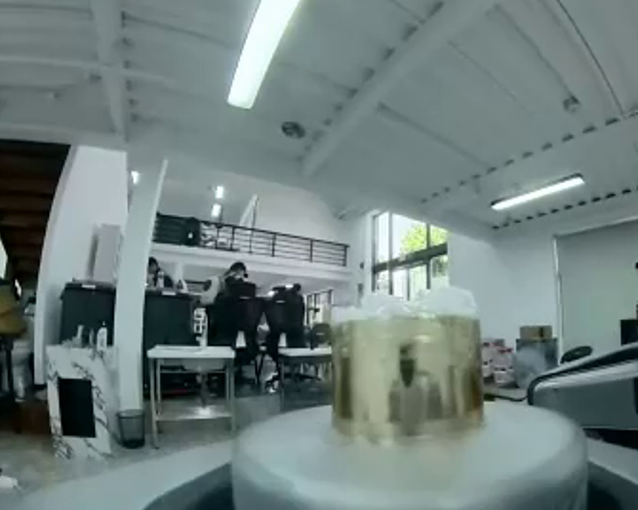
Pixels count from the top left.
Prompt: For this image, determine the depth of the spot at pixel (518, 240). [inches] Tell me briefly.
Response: The spot at pixel (518, 240) sits 185.9 in from the camera.

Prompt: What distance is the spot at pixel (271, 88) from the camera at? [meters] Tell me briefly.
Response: The estimated depth of the spot at pixel (271, 88) from the camera is 2.568 m.

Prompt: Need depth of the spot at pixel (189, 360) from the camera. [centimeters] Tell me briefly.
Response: Relative to the camera, the spot at pixel (189, 360) sits at a depth of 256.0 cm.

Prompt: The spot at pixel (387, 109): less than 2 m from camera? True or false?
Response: false

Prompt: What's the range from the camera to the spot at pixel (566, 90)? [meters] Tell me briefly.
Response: The spot at pixel (566, 90) lies at roughly 1.782 m from the camera.

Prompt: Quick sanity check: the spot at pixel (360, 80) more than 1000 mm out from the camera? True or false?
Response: true

